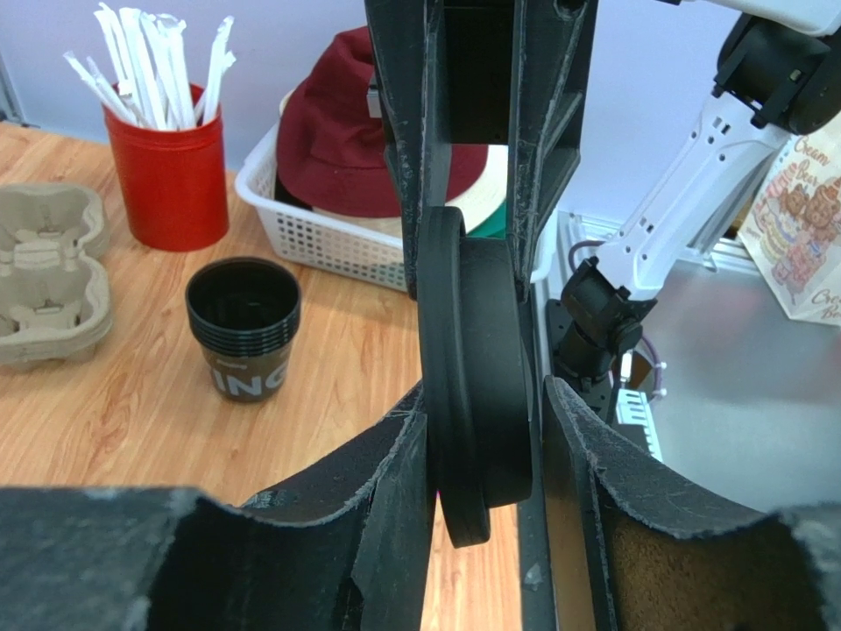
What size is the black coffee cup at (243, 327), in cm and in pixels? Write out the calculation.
Actual size: about 13.1 cm
Endpoints: (243, 258), (243, 401)
Size in pixels = 401 - 258 = 143 px
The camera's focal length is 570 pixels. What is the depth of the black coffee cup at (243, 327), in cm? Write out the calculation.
Distance = focal length * actual size / size in pixels = 570 * 13.1 / 143 = 52.2 cm
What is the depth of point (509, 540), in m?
0.515
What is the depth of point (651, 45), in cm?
71.2
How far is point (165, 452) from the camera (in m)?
0.486
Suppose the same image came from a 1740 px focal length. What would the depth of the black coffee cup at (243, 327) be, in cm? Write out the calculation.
Distance = focal length * actual size / size in pixels = 1740 * 13.1 / 143 = 159.4 cm
